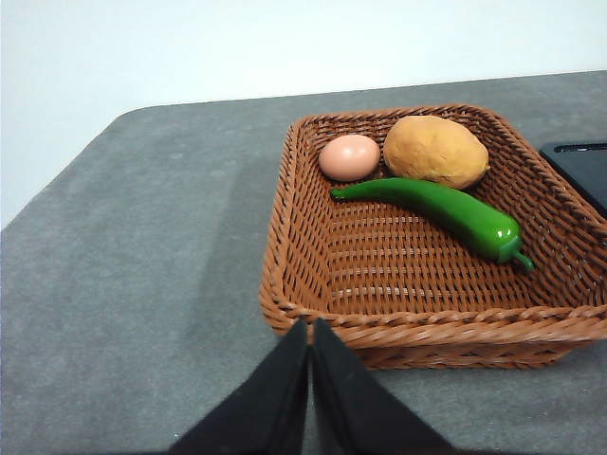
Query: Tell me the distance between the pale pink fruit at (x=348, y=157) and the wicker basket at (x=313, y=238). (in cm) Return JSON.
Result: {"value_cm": 11.4}
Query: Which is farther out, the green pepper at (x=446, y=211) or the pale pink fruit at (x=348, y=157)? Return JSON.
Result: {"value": "pale pink fruit"}
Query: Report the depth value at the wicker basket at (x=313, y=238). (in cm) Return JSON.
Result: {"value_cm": 31.1}
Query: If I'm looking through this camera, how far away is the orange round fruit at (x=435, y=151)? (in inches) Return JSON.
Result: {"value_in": 14.0}
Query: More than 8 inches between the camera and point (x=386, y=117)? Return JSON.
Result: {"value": true}
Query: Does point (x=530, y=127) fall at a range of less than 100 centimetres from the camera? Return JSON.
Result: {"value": true}
